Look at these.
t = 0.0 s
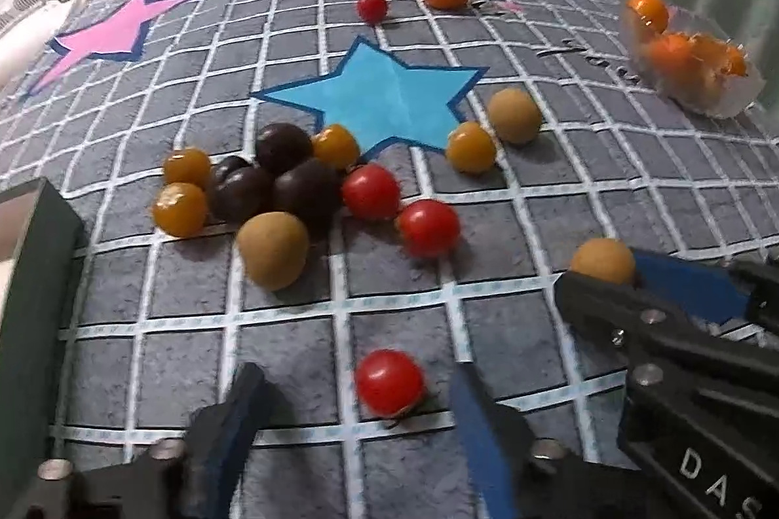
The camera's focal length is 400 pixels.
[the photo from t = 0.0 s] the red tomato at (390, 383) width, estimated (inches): 0.8
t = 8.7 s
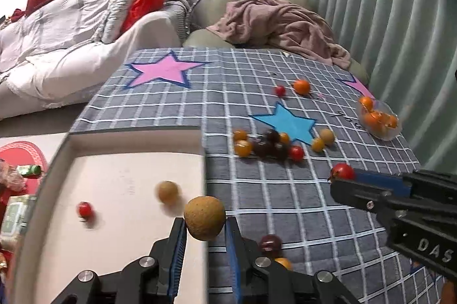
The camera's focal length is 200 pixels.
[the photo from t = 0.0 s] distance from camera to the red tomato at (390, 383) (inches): 4.3
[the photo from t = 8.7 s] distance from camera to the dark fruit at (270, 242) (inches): 7.1
